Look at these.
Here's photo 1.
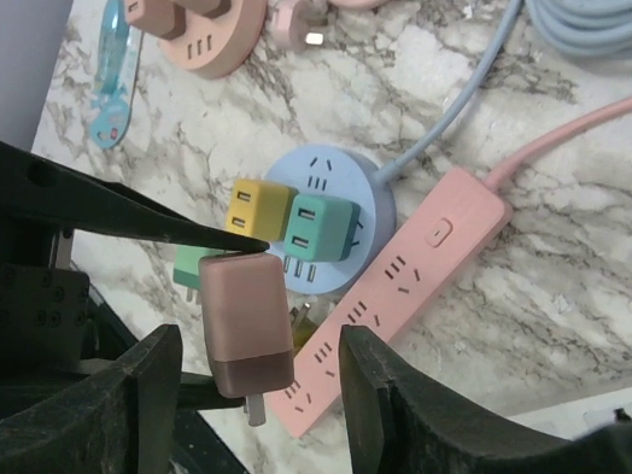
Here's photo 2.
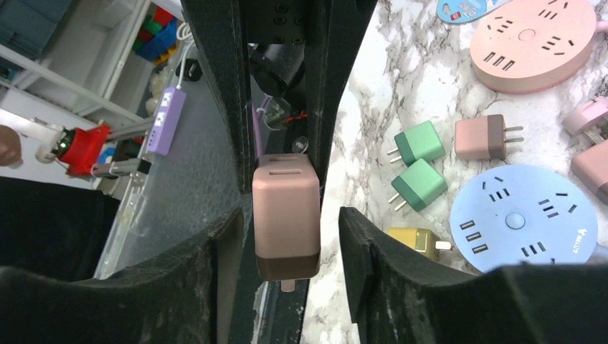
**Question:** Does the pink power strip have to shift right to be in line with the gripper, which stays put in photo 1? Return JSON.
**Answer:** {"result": false}

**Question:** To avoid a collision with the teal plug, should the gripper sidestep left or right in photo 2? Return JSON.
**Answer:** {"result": "left"}

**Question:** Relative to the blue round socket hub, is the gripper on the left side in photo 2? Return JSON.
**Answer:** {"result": true}

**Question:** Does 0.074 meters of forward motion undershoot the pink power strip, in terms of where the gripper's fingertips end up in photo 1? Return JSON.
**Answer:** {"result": true}

